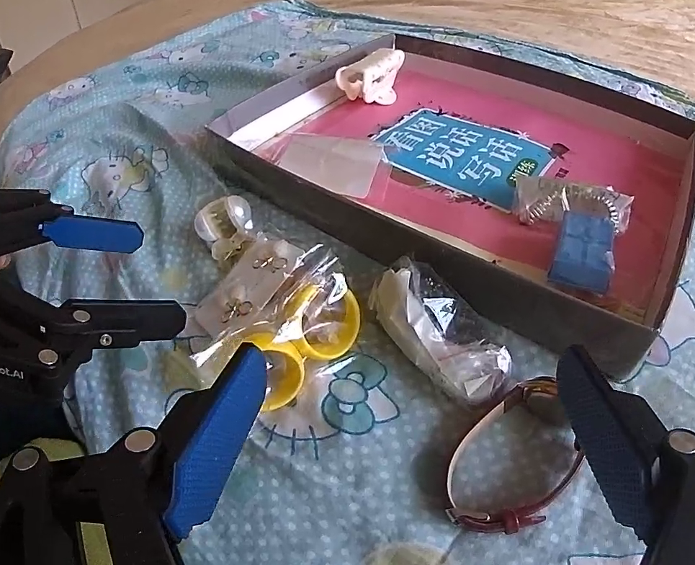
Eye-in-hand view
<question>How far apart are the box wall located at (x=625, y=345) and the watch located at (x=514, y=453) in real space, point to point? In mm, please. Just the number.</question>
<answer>66</answer>
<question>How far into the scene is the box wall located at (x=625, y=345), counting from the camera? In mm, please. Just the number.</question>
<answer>157</answer>
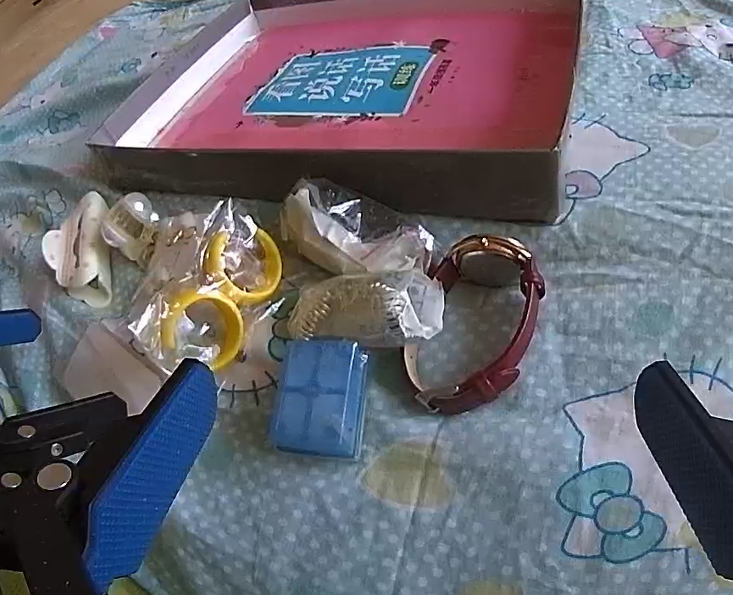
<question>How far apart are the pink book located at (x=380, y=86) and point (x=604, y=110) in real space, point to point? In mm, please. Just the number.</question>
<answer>142</answer>
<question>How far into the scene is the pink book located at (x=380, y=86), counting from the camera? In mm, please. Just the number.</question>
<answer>313</answer>
